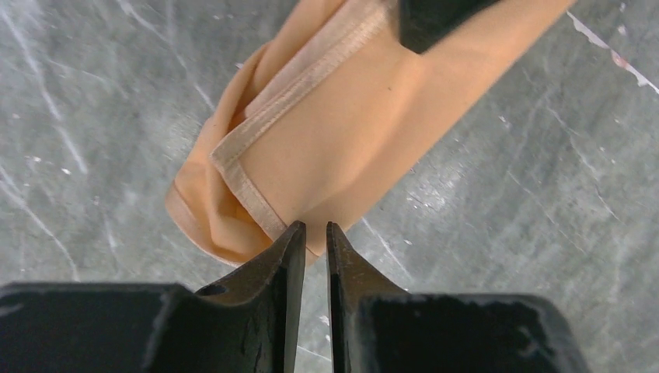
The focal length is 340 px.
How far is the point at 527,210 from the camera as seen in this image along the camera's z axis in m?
0.170

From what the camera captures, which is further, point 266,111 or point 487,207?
point 487,207

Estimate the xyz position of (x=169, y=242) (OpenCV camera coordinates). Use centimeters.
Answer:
(-8.9, 3.0, 18.6)

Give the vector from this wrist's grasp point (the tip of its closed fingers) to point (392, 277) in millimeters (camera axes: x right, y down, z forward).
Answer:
(42, 31, 36)

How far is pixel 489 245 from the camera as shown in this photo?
0.177 m

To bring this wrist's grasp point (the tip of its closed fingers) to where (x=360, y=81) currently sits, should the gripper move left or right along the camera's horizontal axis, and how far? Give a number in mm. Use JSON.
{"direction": "right", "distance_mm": 20}

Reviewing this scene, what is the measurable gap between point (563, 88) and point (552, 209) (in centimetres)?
5.9

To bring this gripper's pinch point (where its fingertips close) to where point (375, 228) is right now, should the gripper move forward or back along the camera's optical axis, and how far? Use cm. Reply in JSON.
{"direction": "forward", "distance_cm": 2.8}

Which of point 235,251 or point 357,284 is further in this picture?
point 235,251

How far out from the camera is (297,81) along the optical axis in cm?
13.8

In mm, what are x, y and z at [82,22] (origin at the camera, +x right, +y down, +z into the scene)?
(-114, -77, 154)

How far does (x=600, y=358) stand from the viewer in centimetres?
19.5

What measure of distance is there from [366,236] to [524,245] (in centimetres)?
8.4

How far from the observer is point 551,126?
15.7 cm

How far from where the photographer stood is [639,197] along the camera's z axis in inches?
6.51

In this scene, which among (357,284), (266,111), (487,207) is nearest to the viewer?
(357,284)

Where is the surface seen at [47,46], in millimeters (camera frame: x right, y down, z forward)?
(-134, -68, 158)

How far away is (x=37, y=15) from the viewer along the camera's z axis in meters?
0.154

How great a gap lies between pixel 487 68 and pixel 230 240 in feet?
0.425

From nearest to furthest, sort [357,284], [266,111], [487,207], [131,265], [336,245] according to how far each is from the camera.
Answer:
[357,284] → [336,245] → [266,111] → [487,207] → [131,265]

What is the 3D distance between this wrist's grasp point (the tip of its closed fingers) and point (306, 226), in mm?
4

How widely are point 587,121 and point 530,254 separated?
71mm

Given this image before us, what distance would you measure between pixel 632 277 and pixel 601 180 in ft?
0.199

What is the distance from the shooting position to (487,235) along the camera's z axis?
0.576 feet

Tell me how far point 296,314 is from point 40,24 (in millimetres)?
176

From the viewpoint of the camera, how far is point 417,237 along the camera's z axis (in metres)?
0.178

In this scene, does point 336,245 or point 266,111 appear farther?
point 266,111
